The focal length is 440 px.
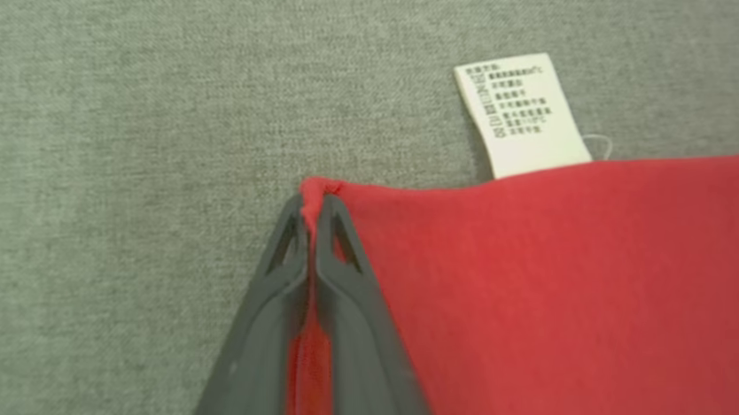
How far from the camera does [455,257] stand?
10.1 cm

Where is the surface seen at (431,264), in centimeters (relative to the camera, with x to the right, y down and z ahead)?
(1.3, 1.2, 10.0)

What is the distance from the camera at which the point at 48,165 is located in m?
0.088

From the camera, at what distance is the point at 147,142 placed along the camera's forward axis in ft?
0.303

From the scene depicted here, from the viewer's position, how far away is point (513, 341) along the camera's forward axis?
10.1 cm

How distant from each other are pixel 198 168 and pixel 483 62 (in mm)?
74

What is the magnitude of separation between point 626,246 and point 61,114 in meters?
0.134

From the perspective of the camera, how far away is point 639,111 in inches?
4.50

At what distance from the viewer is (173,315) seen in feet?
0.292

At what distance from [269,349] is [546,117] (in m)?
0.083

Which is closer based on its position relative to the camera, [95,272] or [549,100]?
[95,272]

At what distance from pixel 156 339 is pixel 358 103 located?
68 mm

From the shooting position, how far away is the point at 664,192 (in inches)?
4.42

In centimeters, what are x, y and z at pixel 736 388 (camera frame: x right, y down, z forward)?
(8.1, 4.0, 10.9)

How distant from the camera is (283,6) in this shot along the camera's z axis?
0.103 m

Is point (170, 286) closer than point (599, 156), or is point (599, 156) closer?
point (170, 286)

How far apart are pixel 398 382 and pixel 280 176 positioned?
5.1 cm

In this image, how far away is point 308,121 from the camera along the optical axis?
99 millimetres

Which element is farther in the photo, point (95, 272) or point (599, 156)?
point (599, 156)

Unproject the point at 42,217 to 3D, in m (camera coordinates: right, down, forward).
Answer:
(-0.072, 0.003, 0.086)

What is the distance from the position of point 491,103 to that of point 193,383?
9.1 centimetres
